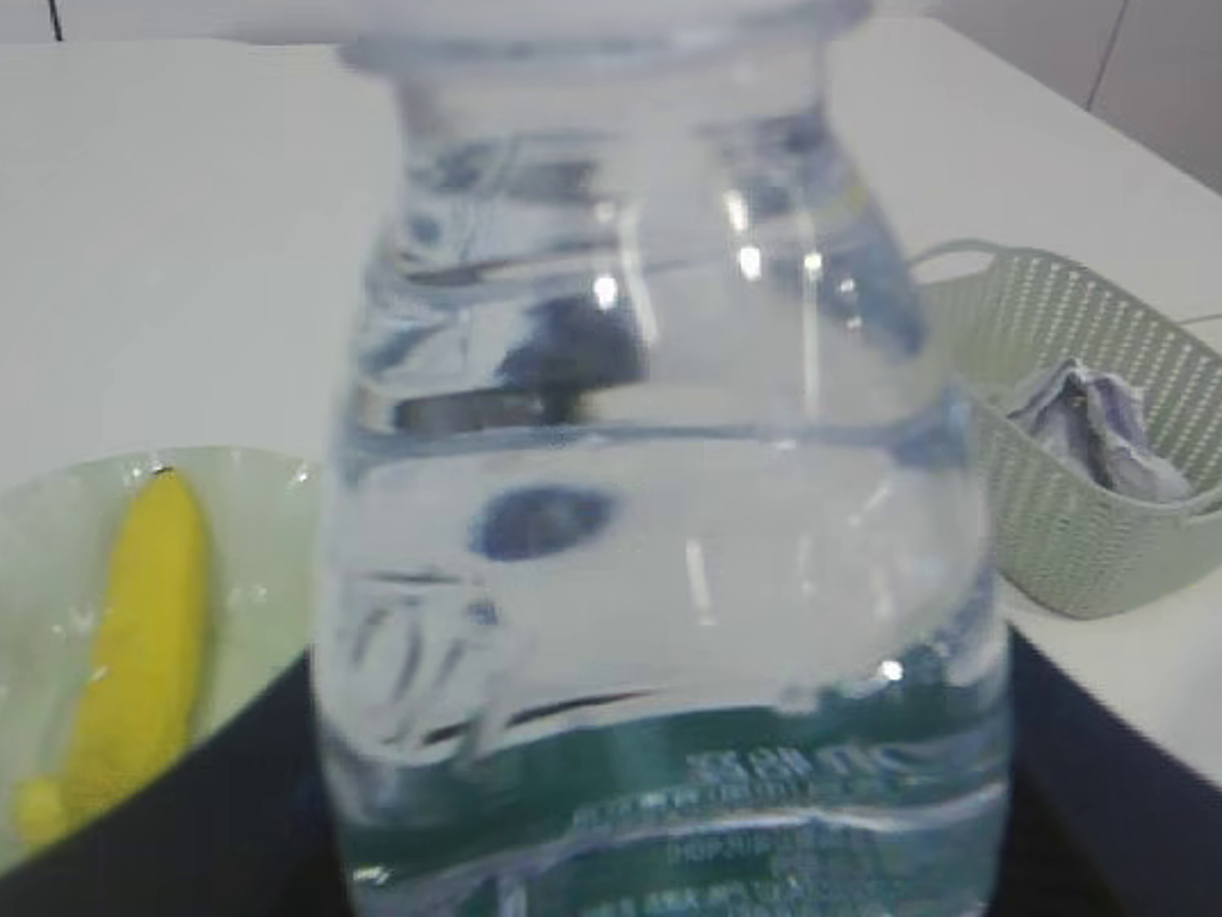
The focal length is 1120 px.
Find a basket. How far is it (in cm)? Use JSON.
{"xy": [1088, 550], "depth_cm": 51.6}
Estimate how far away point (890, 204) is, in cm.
90.6
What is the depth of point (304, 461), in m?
0.51
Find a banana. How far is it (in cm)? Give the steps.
Position in the image: (131, 724)
Edge pixels: (91, 653), (197, 695)
Span in the image = √((197 - 91)² + (695 - 653)²) = 114 px
Physical span ≈ 4.1 cm
Depth = focal length × physical span / span in the image = 1120 × 4.1 / 114 = 40.3 cm
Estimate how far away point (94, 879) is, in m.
0.06
